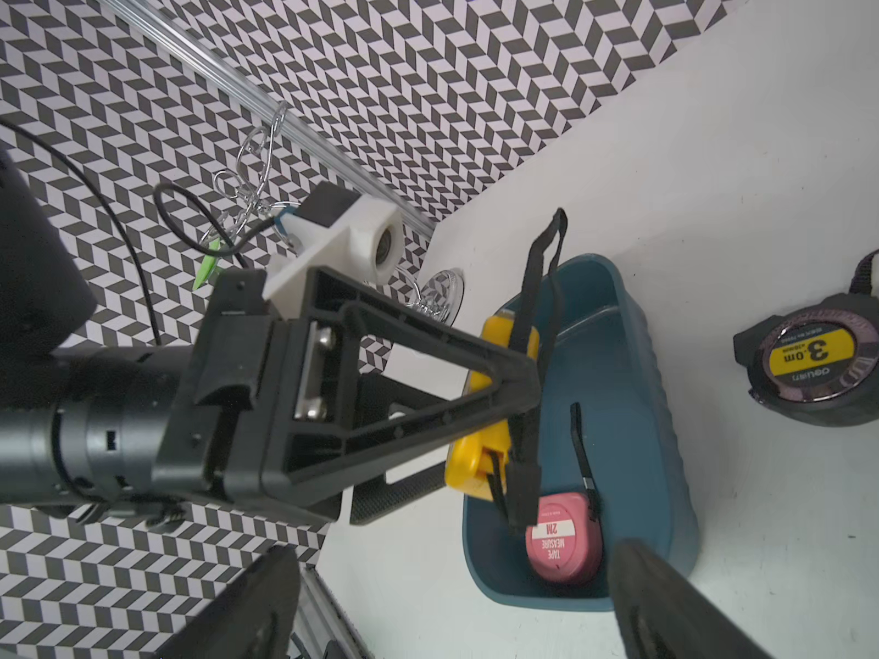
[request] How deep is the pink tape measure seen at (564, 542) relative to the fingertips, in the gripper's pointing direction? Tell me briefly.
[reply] 11.4 cm along the approach axis.
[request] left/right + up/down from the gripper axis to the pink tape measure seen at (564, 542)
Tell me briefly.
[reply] Move 10.0 cm to the right and 15.1 cm down.
